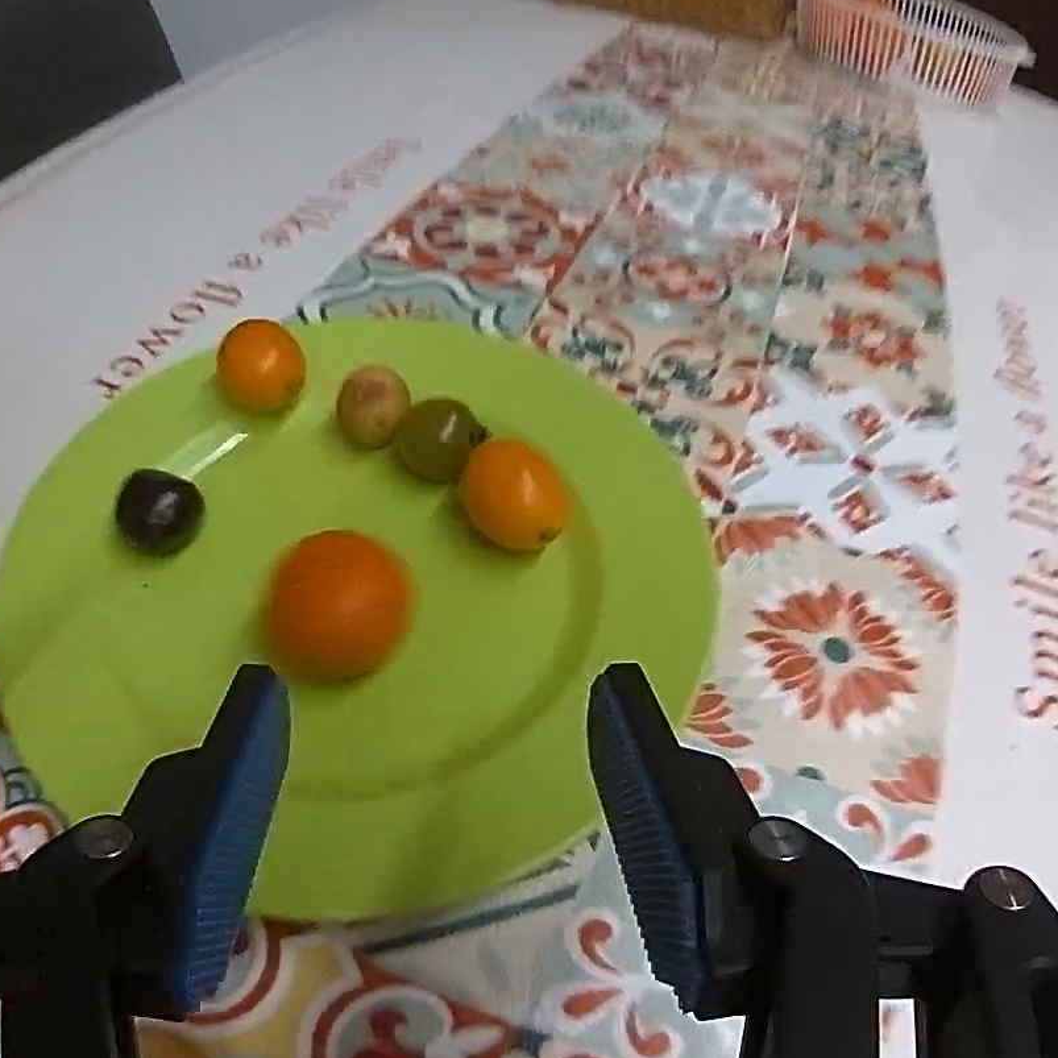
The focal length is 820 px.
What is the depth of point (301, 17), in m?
1.389
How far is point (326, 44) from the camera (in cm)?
66.9
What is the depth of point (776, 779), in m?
0.200
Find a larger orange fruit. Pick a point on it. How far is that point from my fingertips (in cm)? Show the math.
Where the fingertips would meet: pixel (446, 688), depth: about 12.9 cm
Larger orange fruit: pixel (339, 606), depth: about 20.3 cm
Forward = object depth - fingertip depth = 20.3 - 12.9 = 7.4 cm
Right of the fingertips: about -2.6 cm
Down from the fingertips: about -0.1 cm
Straight-line distance = sqrt(forward^2 + right^2 + down^2) = sqrt(7.4^2 + (-2.6)^2 + (-0.1)^2) = 7.8 cm
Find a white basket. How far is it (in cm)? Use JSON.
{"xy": [909, 33], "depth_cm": 59.8}
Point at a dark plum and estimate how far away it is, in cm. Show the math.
Pixel: (161, 510)
Edges: (144, 554), (171, 473)
Size in the image = sqrt((171 - 144)^2 + (554 - 473)^2) = 85 px
Real size: about 2.7 cm
Distance = focal length * real size / size in the image = 820 * 2.7 / 85 = 26.0 cm
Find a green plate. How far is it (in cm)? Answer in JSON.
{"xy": [428, 784], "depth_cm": 19.4}
